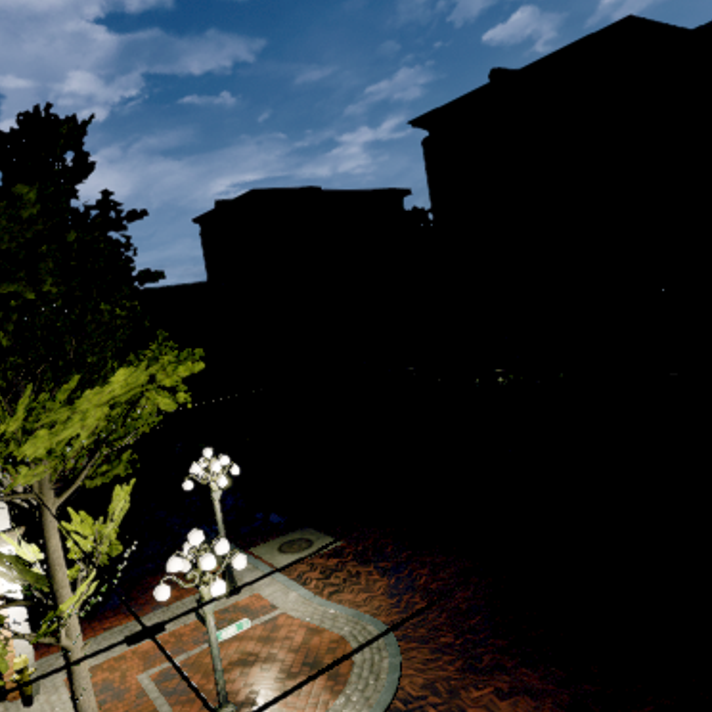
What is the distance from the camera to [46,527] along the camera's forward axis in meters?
9.45

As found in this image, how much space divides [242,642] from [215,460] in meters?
4.00

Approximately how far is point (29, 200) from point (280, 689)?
31.0ft

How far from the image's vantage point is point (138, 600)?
1599cm

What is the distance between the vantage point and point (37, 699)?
40.3 ft

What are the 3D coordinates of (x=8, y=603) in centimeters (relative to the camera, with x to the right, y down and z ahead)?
(-514, 364, 916)

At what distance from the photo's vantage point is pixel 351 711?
35.4ft

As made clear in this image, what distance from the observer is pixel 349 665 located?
12.1m

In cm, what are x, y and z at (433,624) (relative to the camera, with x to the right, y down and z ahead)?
(161, 559, 1314)

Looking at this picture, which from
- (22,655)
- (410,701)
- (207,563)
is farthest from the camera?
(22,655)

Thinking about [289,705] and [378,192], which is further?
[378,192]

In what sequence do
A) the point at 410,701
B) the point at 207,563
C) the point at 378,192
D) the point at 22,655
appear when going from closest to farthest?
the point at 207,563, the point at 410,701, the point at 22,655, the point at 378,192

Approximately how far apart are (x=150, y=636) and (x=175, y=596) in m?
13.1

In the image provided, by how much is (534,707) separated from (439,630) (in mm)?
2838

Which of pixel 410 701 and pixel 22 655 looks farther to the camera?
pixel 22 655

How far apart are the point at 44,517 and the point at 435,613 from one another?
27.1 feet

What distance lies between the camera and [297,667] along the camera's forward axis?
12.2 metres

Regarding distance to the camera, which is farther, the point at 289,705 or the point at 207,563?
the point at 289,705

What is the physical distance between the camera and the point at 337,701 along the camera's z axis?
1108 cm

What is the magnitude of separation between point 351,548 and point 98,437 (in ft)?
32.3

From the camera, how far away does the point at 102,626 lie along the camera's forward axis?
14864mm

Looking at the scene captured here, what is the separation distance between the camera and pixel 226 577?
15.3 metres

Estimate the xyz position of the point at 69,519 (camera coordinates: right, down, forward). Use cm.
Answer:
(-1100, 623, 2368)
